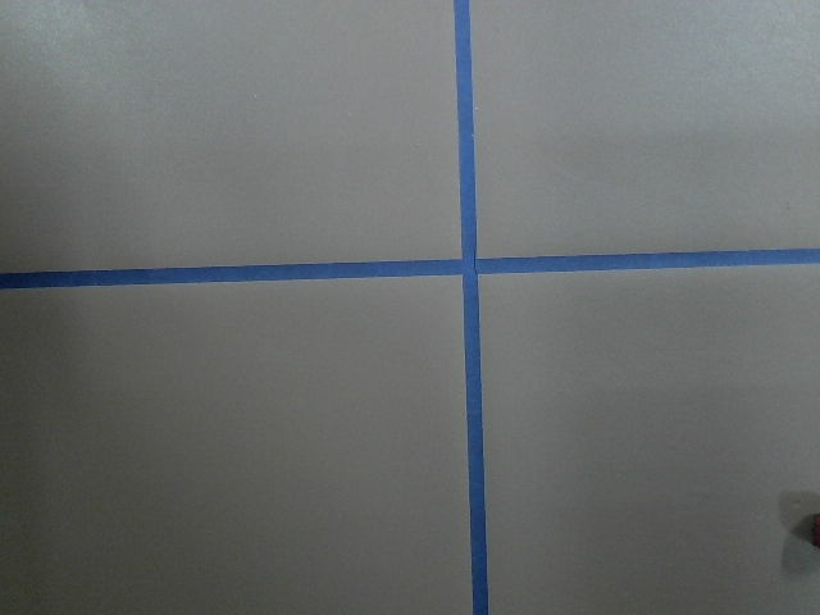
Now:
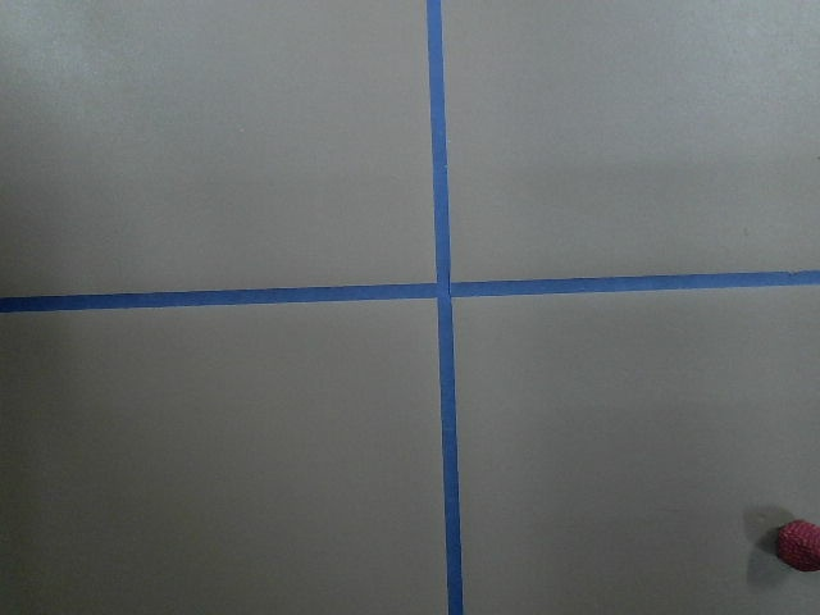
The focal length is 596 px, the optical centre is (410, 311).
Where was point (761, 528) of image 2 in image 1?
[797, 515]
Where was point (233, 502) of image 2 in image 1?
[249, 487]
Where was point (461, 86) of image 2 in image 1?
[489, 49]
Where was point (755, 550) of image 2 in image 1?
[790, 537]
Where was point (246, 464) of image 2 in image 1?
[262, 448]
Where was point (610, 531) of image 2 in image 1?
[641, 517]
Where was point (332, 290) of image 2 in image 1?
[352, 266]
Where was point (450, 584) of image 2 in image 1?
[474, 572]
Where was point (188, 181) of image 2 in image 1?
[199, 150]
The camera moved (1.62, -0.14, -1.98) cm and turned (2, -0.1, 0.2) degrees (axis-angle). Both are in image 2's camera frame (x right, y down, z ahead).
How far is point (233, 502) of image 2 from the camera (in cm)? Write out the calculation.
Match in image 1: (249, 487)
Lens distortion: small
With the camera's turn undone = (249, 487) rotated by (-2, 0.1, -0.2) degrees = (249, 510)
Parallax in x = 249 - 233 = 16 px
Pixels from centre = 249 - 410 = -161 px
Depth = (focal length × move right - pixels from centre × move ahead) / parallax = (596 × 1.62 - (-161) × (-1.98)) / 16 = (965.52 - 318.78) / 16 = 646.74 / 16 = 40.4 cm
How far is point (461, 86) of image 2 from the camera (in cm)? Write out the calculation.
Match in image 1: (489, 49)
Lens distortion: small
With the camera's turn undone = (489, 49) rotated by (-2, 0.1, -0.2) degrees = (488, 73)
Parallax in x = 488 - 461 = 27 px
Pixels from centre = 488 - 410 = 78 px
Depth = (focal length × move right - pixels from centre × move ahead) / parallax = (596 × 1.62 - 78 × (-1.98)) / 27 = (965.52 - (-154.44)) / 27 = 1119.96 / 27 = 41.5 cm
